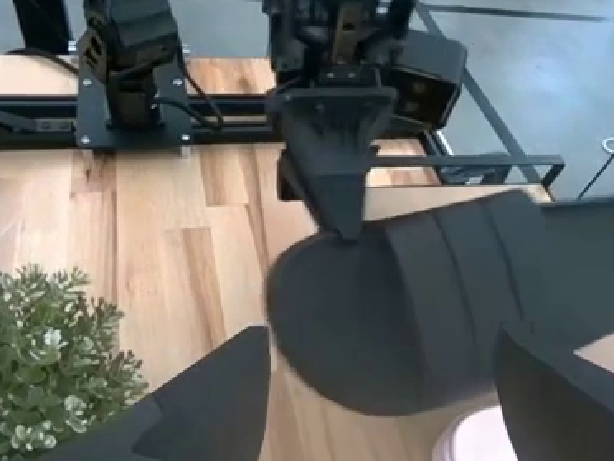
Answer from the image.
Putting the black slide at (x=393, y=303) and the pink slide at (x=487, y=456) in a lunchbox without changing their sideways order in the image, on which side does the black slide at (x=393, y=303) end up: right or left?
Left
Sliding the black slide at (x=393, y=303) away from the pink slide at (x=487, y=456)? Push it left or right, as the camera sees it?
Left
